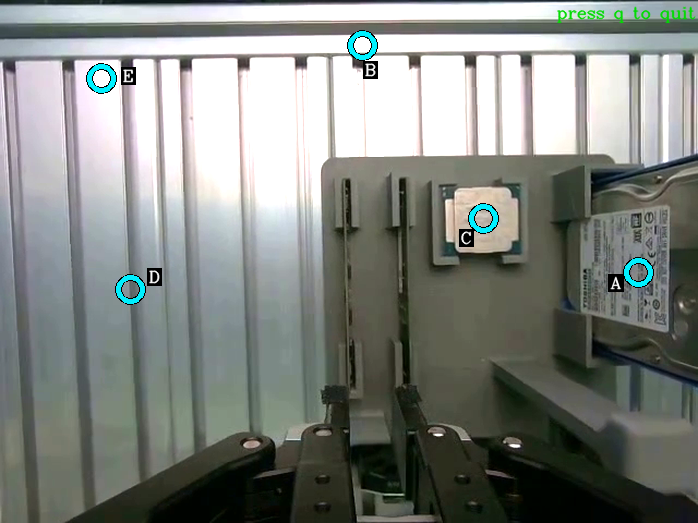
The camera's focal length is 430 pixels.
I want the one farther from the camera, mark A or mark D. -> mark D
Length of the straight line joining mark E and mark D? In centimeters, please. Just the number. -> 14.7
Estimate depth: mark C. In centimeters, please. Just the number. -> 28.2
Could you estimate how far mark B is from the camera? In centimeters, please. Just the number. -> 29.7
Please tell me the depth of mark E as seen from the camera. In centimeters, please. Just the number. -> 29.4
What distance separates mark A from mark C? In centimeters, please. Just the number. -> 9.3
